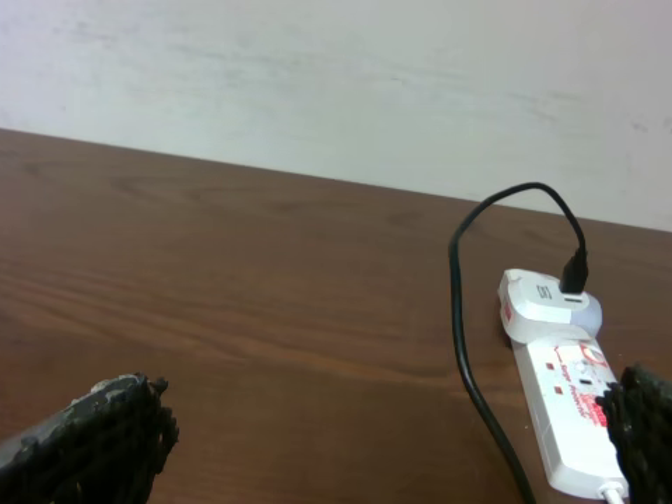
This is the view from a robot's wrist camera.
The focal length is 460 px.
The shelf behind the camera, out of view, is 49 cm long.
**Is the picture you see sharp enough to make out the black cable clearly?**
Yes, it's clear enough.

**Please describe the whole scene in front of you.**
I see a dark brown wooden surface with a pale, slightly scuffed wall behind it. On the right, a white power strip with red printing has a white adapter at its far end, and a black cable loops up from the adapter and runs down toward the bottom edge. Dark gripper fingers show at the lower left and right edges.

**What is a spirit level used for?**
A spirit level is used to check whether a surface is perfectly horizontal or vertical.

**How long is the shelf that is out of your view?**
49 cm

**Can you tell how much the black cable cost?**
No, I can't tell its price.

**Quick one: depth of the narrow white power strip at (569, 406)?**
285mm

